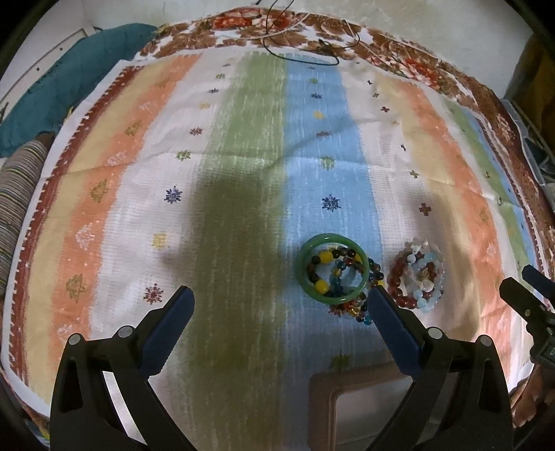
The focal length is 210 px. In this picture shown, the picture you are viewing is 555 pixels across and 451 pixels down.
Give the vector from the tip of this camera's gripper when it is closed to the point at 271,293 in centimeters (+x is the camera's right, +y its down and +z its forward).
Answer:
(-0.9, 2.6, 6.5)

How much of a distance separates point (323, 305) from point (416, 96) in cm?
58.5

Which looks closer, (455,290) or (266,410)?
(266,410)

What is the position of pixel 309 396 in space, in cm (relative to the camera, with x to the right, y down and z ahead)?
(2.7, 15.9, 15.6)

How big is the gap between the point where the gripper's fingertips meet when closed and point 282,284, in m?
0.07

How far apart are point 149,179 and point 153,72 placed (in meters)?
0.39

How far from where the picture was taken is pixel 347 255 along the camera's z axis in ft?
0.72

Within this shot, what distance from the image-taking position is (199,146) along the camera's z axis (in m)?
0.26

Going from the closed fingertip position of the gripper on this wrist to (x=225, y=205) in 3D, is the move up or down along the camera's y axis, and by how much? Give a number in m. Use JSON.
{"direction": "up", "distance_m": 0.061}

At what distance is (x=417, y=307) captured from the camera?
0.20m

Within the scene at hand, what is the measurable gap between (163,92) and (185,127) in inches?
6.22

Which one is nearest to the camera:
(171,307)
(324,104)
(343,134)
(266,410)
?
(171,307)

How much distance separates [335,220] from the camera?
0.776 feet

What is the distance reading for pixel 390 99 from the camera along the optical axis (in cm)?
36.7

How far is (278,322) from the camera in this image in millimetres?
185

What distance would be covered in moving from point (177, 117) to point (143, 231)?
7.97 inches

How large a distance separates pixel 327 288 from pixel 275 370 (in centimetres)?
9.6

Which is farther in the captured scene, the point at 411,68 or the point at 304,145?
the point at 411,68

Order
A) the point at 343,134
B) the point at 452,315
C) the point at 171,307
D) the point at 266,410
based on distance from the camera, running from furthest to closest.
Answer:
the point at 343,134 → the point at 452,315 → the point at 266,410 → the point at 171,307

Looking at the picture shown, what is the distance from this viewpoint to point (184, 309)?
0.10 meters

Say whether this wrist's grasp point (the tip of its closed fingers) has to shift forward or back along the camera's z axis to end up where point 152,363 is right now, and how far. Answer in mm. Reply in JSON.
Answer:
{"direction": "back", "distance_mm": 72}

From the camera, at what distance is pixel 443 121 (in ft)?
1.26

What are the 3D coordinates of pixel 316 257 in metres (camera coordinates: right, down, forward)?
(0.036, 0.030, 0.215)

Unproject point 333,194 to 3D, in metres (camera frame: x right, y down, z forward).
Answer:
(0.063, -0.042, 0.250)

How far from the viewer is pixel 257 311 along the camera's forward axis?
187 millimetres

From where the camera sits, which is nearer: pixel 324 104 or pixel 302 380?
pixel 302 380

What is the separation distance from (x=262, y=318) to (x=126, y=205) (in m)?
0.21
